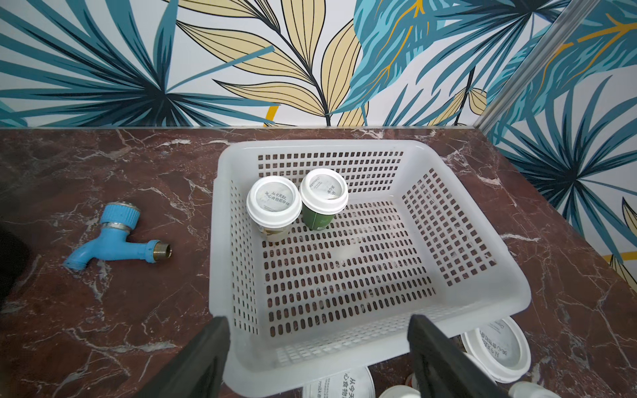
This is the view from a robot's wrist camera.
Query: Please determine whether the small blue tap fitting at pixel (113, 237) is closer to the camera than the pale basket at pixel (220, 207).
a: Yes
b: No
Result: b
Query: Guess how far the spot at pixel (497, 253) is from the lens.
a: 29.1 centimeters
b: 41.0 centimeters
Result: a
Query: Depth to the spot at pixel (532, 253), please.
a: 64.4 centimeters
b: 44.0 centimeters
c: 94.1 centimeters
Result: b
